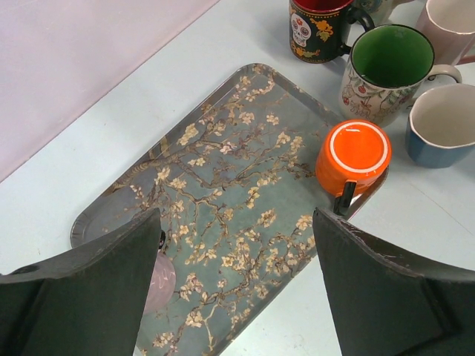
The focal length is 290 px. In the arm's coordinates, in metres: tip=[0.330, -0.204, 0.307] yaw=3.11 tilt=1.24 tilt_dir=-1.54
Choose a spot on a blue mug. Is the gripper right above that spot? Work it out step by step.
Blue mug: at (441, 124)
Going straight down, the gripper lands at: (273, 261)
Gap right in the picture ≈ 0.244 m
Gap up in the picture ≈ 0.176 m
Picture right, in the arm's axes = (cos(yaw), sin(yaw)) = (cos(3.11), sin(3.11)) = (-1.000, 0.032)
Picture up, in the arm's axes = (-sin(yaw), cos(yaw)) = (-0.032, -1.000)
Move = gap right * picture right + gap up * picture up = 0.244 * (-1.000, 0.032) + 0.176 * (-0.032, -1.000) = (-0.250, -0.168) m
Goal = tip + move = (0.330, -0.204) + (-0.250, -0.168) = (0.080, -0.372) m
Distance to move = sqrt((-0.250)^2 + (-0.168)^2) = 0.301 m
Lined up (within 0.02 m)? 0.301 >= 0.02, so no
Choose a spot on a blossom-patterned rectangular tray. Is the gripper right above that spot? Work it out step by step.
Blossom-patterned rectangular tray: at (230, 179)
Going straight down, the gripper lands at: (273, 261)
Gap right in the picture ≈ -0.063 m
Gap up in the picture ≈ 0.126 m
Picture right, in the arm's axes = (cos(yaw), sin(yaw)) = (cos(3.11), sin(3.11)) = (-1.000, 0.032)
Picture up, in the arm's axes = (-sin(yaw), cos(yaw)) = (-0.032, -1.000)
Move = gap right * picture right + gap up * picture up = -0.063 * (-1.000, 0.032) + 0.126 * (-0.032, -1.000) = (0.059, -0.128) m
Goal = tip + move = (0.330, -0.204) + (0.059, -0.128) = (0.389, -0.332) m
Distance to move = sqrt(0.059^2 + (-0.128)^2) = 0.141 m
Lined up (within 0.02 m)? 0.141 >= 0.02, so no
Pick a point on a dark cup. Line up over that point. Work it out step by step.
Dark cup: at (320, 22)
Going straight down, the gripper lands at: (273, 261)
Gap right in the picture ≈ 0.092 m
Gap up in the picture ≈ 0.331 m
Picture right, in the arm's axes = (cos(yaw), sin(yaw)) = (cos(3.11), sin(3.11)) = (-1.000, 0.032)
Picture up, in the arm's axes = (-sin(yaw), cos(yaw)) = (-0.032, -1.000)
Move = gap right * picture right + gap up * picture up = 0.092 * (-1.000, 0.032) + 0.331 * (-0.032, -1.000) = (-0.103, -0.328) m
Goal = tip + move = (0.330, -0.204) + (-0.103, -0.328) = (0.227, -0.532) m
Distance to move = sqrt((-0.103)^2 + (-0.328)^2) = 0.344 m
Already lined up (within 0.02 m)? 0.344 >= 0.02, so no
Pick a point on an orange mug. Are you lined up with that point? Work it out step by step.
Orange mug: at (353, 159)
Going straight down, the gripper lands at: (273, 261)
Gap right in the picture ≈ 0.110 m
Gap up in the picture ≈ 0.115 m
Picture right, in the arm's axes = (cos(yaw), sin(yaw)) = (cos(3.11), sin(3.11)) = (-1.000, 0.032)
Picture up, in the arm's axes = (-sin(yaw), cos(yaw)) = (-0.032, -1.000)
Move = gap right * picture right + gap up * picture up = 0.110 * (-1.000, 0.032) + 0.115 * (-0.032, -1.000) = (-0.114, -0.111) m
Goal = tip + move = (0.330, -0.204) + (-0.114, -0.111) = (0.216, -0.315) m
Distance to move = sqrt((-0.114)^2 + (-0.111)^2) = 0.159 m
Lined up (within 0.02 m)? 0.159 >= 0.02, so no
